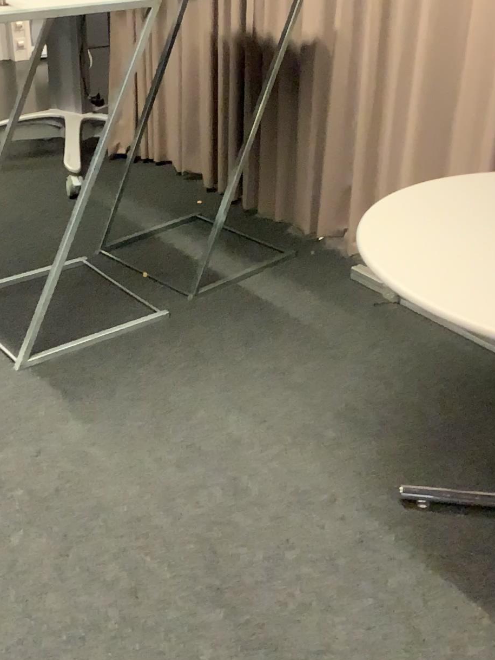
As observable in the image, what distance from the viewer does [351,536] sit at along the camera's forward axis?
2120 millimetres

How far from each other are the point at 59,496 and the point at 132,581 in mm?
354

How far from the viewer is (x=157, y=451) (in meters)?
2.39

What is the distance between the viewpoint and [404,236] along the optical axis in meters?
1.91

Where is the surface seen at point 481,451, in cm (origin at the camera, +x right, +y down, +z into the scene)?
(64, 33, 244)

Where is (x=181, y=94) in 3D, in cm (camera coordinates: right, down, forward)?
(-32, -114, 408)

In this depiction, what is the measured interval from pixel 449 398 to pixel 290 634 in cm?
105

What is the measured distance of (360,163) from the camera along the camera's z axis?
10.9 ft

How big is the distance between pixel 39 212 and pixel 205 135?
2.87 feet

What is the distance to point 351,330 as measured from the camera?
3004 mm

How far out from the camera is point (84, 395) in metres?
2.61

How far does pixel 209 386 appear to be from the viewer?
8.79ft

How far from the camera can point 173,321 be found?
3019 millimetres

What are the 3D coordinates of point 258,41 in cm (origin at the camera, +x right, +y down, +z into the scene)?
(5, -124, 364)

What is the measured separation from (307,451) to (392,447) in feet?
0.78

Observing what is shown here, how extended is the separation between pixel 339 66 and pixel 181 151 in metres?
1.20

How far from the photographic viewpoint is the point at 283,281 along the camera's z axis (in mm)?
3333
